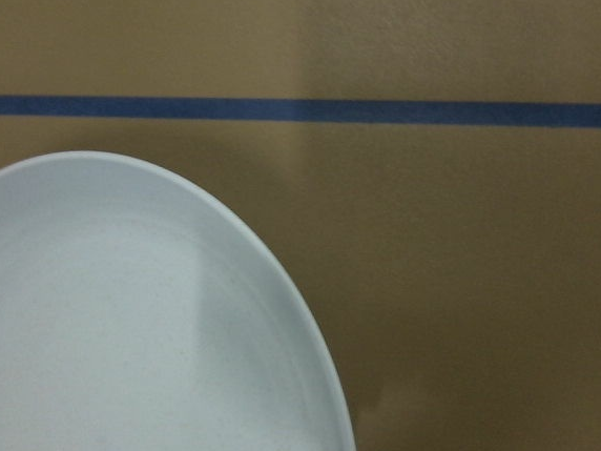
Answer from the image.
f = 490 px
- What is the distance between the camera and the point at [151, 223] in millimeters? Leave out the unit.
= 190
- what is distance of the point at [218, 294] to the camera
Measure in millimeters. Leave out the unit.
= 185
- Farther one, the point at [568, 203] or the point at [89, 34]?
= point at [89, 34]
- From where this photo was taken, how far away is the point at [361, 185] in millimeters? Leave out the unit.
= 205
